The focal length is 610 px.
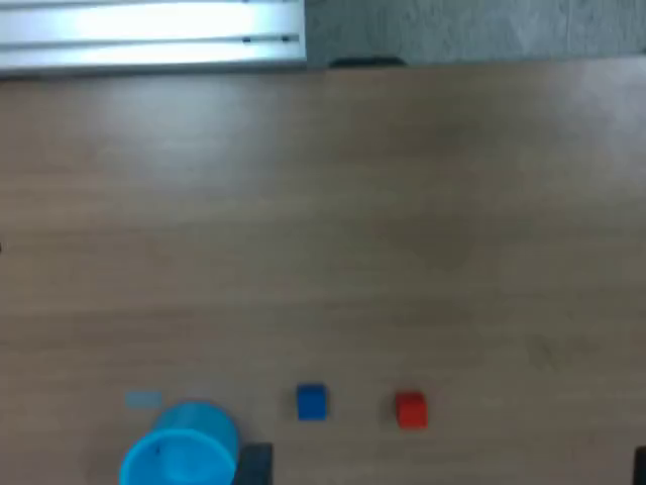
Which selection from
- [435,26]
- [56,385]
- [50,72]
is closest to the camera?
[50,72]

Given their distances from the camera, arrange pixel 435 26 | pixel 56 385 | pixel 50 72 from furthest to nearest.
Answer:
pixel 435 26
pixel 56 385
pixel 50 72

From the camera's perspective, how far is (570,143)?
55.1 centimetres

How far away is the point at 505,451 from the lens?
606 mm

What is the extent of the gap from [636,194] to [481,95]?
168 mm

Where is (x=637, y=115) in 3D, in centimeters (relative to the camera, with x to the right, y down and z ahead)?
(27.7, -11.3, 54.8)

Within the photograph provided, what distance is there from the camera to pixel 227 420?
0.579 meters

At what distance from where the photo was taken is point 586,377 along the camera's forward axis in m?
0.594

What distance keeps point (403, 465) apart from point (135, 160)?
38.2cm

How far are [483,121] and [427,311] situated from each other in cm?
17.9

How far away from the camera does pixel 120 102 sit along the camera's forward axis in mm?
533

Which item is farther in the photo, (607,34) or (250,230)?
(607,34)

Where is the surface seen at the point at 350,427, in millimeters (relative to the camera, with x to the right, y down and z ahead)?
(28, 177, 597)

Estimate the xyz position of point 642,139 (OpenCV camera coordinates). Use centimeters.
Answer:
(28.4, -9.3, 55.2)

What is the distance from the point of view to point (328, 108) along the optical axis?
539 millimetres

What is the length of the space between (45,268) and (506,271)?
0.417 m

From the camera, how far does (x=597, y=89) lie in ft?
1.782

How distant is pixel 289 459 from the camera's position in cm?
60.1

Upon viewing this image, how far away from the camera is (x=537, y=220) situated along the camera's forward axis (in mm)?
563

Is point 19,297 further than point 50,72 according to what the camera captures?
Yes

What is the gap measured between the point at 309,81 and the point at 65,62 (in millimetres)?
194

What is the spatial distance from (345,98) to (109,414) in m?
0.366

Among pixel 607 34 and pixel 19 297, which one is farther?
pixel 607 34
